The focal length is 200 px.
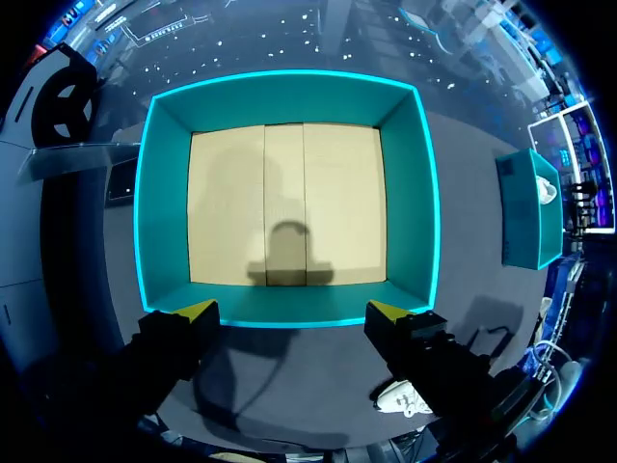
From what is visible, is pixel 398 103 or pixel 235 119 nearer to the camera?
pixel 398 103

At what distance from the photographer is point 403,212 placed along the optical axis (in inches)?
11.06

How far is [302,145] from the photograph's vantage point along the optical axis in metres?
0.33

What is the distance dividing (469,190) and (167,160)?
603 mm

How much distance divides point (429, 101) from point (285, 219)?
1.435ft

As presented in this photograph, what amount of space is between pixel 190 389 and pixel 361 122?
2.304 ft

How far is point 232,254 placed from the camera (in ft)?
1.08

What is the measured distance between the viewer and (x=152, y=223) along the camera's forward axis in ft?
0.74

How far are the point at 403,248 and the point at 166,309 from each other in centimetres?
34.0

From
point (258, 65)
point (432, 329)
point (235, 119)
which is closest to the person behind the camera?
point (432, 329)

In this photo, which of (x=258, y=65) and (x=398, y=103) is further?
(x=258, y=65)

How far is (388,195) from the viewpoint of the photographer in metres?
0.33

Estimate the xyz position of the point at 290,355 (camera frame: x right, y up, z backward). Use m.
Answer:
(-0.021, -0.239, -0.340)

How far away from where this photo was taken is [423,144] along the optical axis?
208 mm

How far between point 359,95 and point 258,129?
0.18 m

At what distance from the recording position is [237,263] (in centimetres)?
33.1

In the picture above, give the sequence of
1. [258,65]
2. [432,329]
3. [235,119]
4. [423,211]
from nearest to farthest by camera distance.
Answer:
[432,329]
[423,211]
[235,119]
[258,65]

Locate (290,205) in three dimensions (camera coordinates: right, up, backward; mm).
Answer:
(-18, 41, -332)

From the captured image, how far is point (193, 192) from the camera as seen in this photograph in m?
0.33

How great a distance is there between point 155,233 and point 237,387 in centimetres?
36.3

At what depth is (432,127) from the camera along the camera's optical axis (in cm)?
34.2

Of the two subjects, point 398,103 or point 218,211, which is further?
point 218,211

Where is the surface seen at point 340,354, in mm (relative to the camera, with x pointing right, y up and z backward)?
(77, -243, -344)
